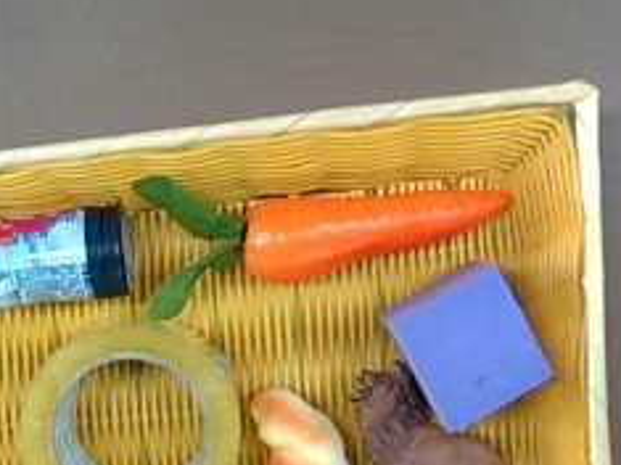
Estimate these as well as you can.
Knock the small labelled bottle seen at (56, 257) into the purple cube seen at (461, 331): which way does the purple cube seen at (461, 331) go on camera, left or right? right
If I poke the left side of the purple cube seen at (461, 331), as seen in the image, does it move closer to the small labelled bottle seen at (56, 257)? no
